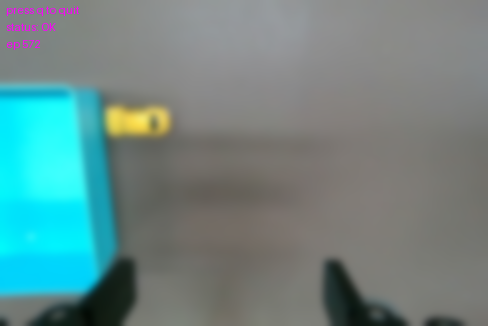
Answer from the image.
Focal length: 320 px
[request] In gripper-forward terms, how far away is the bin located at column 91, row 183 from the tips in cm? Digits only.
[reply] 31.8
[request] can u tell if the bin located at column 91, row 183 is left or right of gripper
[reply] left
